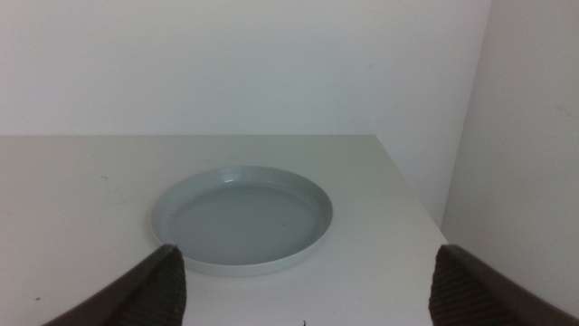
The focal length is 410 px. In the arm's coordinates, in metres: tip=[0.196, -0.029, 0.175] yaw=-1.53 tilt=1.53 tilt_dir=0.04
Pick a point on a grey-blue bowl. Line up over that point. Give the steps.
Grey-blue bowl: pixel (242, 217)
Spot straight below the gripper: below the image
Error right in the image ≈ -0.058 m
Error up in the image ≈ 0.286 m
Image right, in the arm's axes = (cos(yaw), sin(yaw)) = (cos(-1.53), sin(-1.53)) = (0.041, -0.999)
Image up, in the arm's axes = (-sin(yaw), cos(yaw)) = (0.999, 0.041)
Move = error right × image right + error up × image up = -0.058 × (0.041, -0.999) + 0.286 × (0.999, 0.041) = (0.283, 0.070) m
New position = tip + move = (0.196, -0.029) + (0.283, 0.070) = (0.479, 0.041) m
Distance to move = √(0.283² + 0.070²) = 0.292 m
Lined up before the move (within 0.02 m)? 0.292 ≥ 0.02, so no
